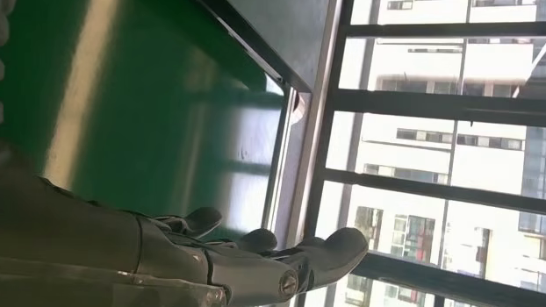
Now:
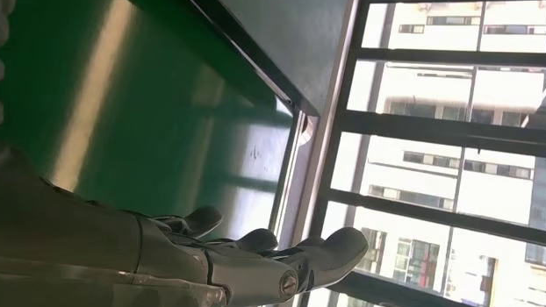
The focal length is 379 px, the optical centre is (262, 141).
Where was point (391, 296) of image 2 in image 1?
[389, 270]
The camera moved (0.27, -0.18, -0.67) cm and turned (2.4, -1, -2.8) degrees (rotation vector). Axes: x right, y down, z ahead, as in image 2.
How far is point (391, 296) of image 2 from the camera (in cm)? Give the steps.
In image 1: (389, 270)
Lens distortion: small
Without the rotation = (389, 270) rotated by (-2.4, 1, 2.8) degrees = (391, 295)
Parallax in y = 295 − 296 = -1 px, too small to triangulate
Depth by eye ≈ 208.4 cm
